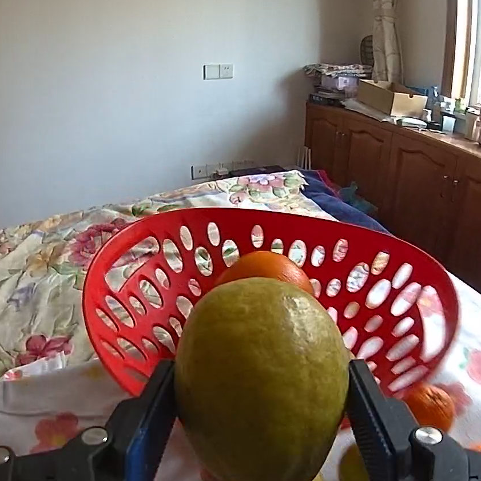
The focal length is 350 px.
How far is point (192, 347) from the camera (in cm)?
9.4
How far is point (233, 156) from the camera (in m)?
2.045
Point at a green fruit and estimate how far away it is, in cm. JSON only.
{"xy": [259, 355], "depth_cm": 8.6}
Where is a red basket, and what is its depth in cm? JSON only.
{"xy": [368, 277], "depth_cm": 29.0}
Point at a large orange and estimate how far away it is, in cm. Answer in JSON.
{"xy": [269, 265], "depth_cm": 26.5}
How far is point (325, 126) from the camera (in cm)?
194.5
